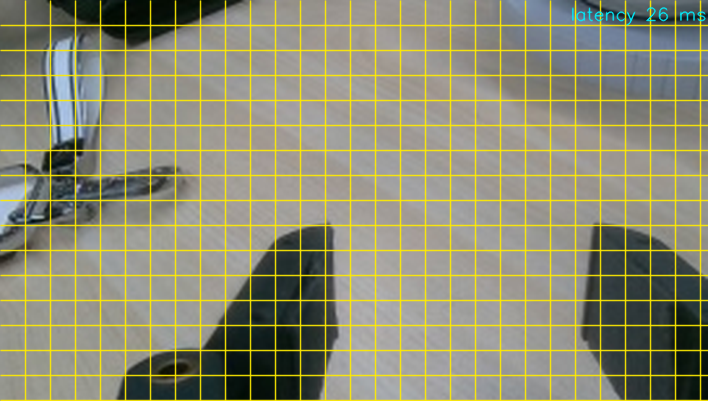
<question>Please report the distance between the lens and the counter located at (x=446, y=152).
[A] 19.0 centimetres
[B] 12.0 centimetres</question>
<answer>[A] 19.0 centimetres</answer>
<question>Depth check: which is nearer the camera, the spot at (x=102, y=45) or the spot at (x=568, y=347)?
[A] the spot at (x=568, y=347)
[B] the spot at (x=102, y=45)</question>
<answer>[A] the spot at (x=568, y=347)</answer>
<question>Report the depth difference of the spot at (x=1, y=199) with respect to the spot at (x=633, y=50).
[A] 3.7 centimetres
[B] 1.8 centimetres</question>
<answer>[A] 3.7 centimetres</answer>
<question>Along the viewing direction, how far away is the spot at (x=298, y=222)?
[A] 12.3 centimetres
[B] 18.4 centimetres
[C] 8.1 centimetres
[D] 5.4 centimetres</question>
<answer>[B] 18.4 centimetres</answer>
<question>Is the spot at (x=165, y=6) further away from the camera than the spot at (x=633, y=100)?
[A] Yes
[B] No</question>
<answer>[A] Yes</answer>
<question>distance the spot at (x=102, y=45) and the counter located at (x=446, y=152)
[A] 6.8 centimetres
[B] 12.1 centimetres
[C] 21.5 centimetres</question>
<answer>[C] 21.5 centimetres</answer>
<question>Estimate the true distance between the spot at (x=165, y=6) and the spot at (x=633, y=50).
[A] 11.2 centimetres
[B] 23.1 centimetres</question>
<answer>[B] 23.1 centimetres</answer>
